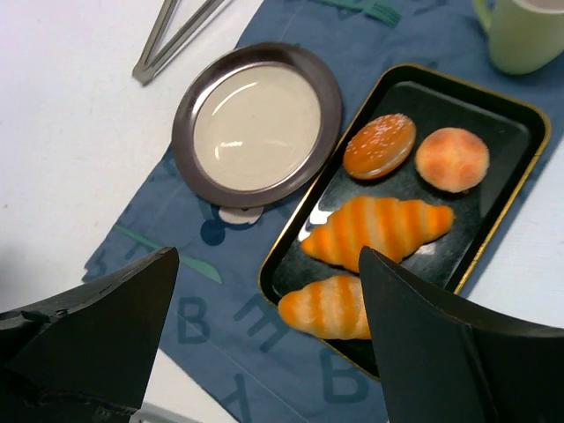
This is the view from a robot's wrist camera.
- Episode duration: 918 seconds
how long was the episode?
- The episode lasted 918 seconds.
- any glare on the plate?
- Yes, a few bright reflections
- What distance is the spot at 163,48 from the camera at, in m?
- Approximately 0.524 metres
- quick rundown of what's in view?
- A dark tray holding two croissant-shaped breads and two buns sits on a blue cloth over a white surface. A dark-rimmed cream plate is beside it, with part of a pale green mug at the top right and a metal object at the top left. Black gripper fingers show at the bottom.
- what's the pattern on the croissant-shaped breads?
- Orange and paler stripes
